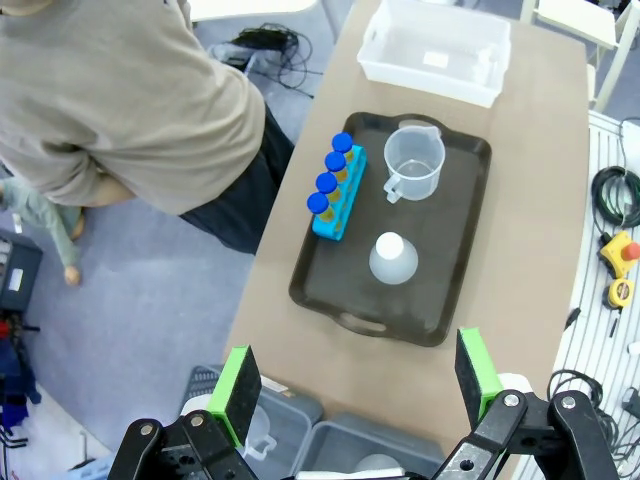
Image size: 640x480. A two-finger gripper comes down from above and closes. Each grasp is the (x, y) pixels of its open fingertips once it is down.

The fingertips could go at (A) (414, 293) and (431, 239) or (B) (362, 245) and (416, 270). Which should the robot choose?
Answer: B

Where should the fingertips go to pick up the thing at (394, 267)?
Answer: [[372, 277], [416, 237]]

